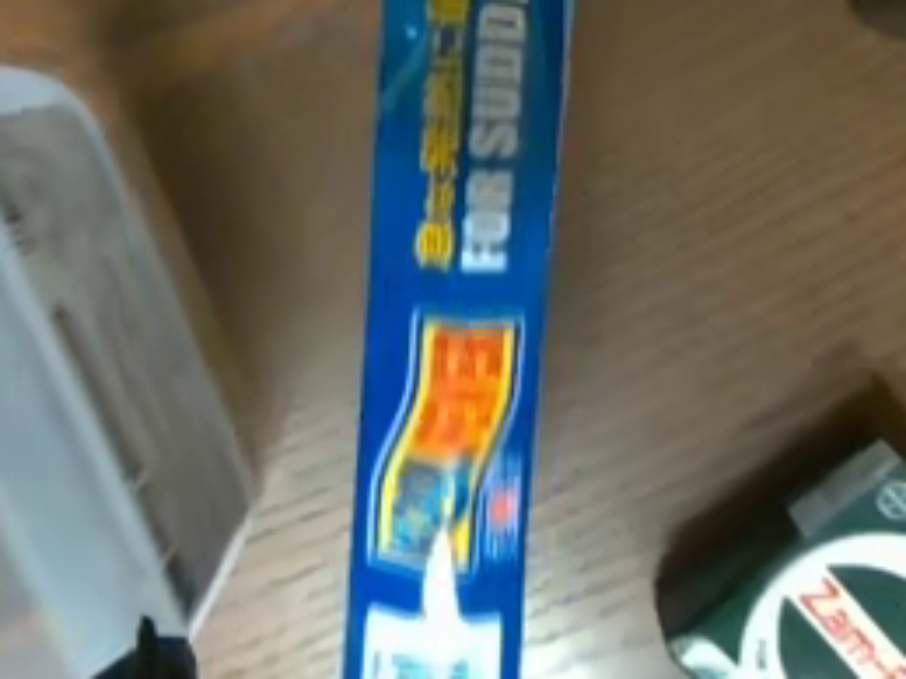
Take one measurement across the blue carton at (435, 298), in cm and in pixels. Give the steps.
Actual size ≈ 2.3 cm
Edges: (365, 295), (543, 305)
Size in the image = √((543 − 365)² + (305 − 295)²) = 178 px
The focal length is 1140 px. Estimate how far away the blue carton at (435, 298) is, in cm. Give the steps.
Depth = focal length × actual size / size in the image = 1140 × 2.3 / 178 = 14.7 cm
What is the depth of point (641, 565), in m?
0.26
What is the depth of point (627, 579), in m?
0.26
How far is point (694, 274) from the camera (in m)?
0.24
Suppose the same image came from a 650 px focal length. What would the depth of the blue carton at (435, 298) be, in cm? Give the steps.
Depth = focal length × actual size / size in the image = 650 × 2.3 / 178 = 8.4 cm
